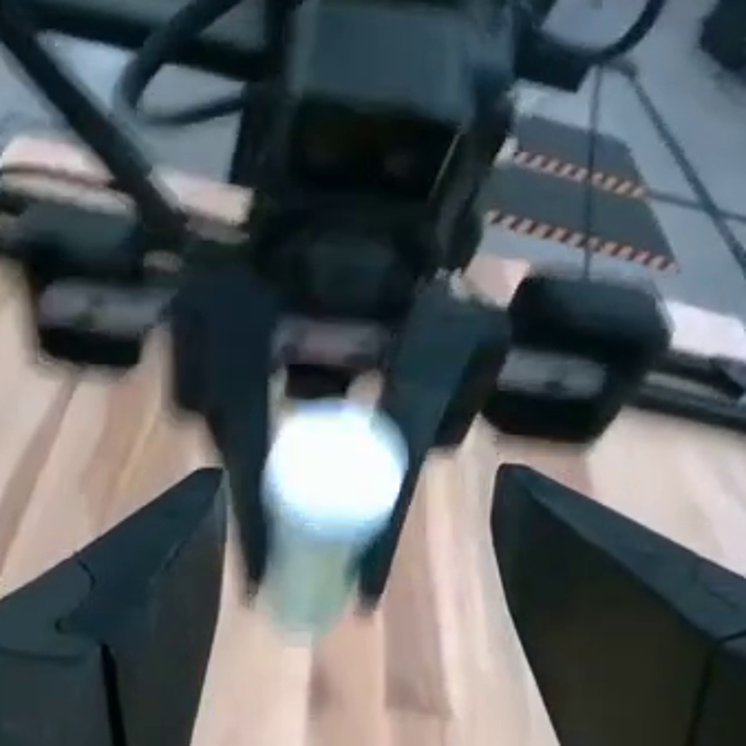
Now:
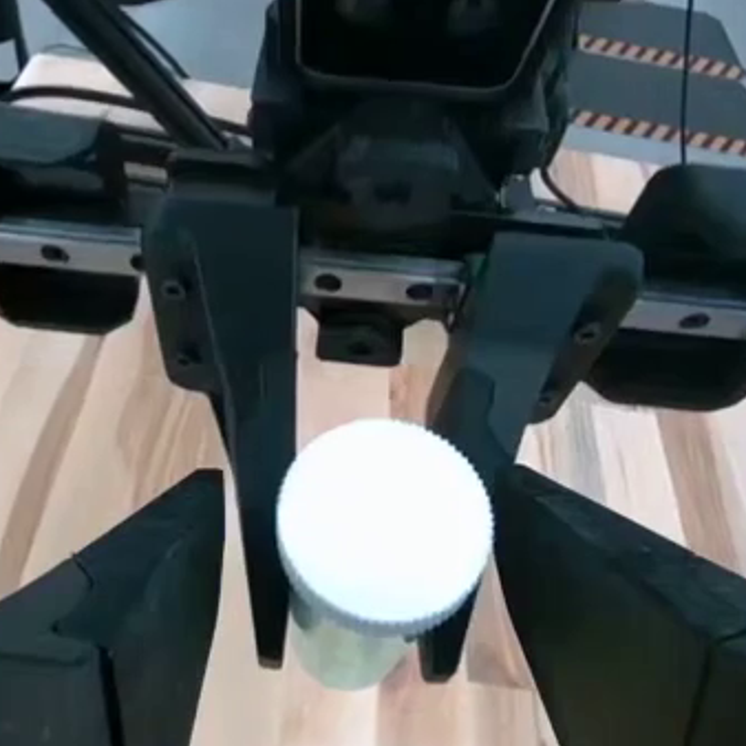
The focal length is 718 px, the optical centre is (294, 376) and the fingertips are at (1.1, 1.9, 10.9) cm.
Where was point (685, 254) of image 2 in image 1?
[547, 338]
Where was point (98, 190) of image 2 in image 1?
[124, 266]
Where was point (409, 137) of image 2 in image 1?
[356, 244]
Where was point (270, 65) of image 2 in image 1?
[256, 184]
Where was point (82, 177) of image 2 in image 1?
[117, 257]
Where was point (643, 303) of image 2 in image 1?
[514, 367]
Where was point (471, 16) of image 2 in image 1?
[397, 166]
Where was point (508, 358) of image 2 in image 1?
[419, 395]
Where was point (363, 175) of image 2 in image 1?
[322, 268]
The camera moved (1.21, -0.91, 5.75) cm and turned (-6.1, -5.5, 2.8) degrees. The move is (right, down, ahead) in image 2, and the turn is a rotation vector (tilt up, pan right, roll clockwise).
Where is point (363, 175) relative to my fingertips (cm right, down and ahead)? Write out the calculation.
Match in image 1: (322, 268)
Lens distortion: small
With the camera's turn undone = (322, 268) rotated by (6.1, 5.5, -2.8) degrees = (386, 184)
Disparity in x = 386 − 363 = 23 px
Pixels from centre = 386 − 294 = 92 px
Depth = (focal length × move right − pixels from centre × move ahead) ÷ disparity = (718 × 1.21 − 92 × 5.75) ÷ 23 = (868.78 − 529) ÷ 23 = 339.78 ÷ 23 = 14.8 cm
Right of the camera = (x − centre x) × depth ÷ focal length = (363 − 294) × 14.8 ÷ 718 = 1.4 cm
Down from the camera = (y − centre y) × depth ÷ focal length = (175 − 376) × 14.8 ÷ 718 = -4.1 cm
Offset = (right, down, depth) − fingertips = (1.4, -4.1, 14.8) − (1.1, 1.9, 10.9) = (0.3, -6.0, 3.9) cm
Is that point where the fingertips would close? no
